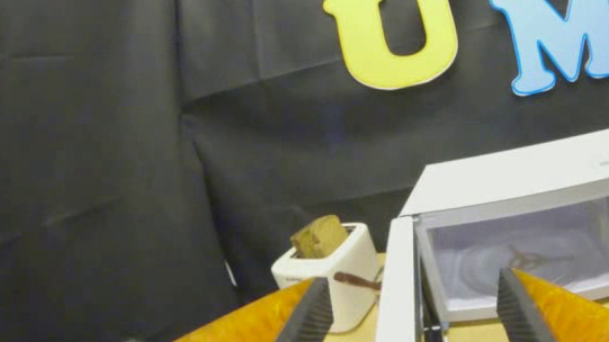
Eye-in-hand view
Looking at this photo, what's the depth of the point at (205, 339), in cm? 10.7 cm
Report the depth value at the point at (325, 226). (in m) 0.712 m
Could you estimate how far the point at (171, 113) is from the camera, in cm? 99.2 cm
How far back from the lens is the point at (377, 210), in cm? 95.8 cm
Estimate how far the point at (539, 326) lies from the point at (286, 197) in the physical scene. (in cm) 94.3 cm
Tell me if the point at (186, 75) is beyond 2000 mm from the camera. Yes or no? No
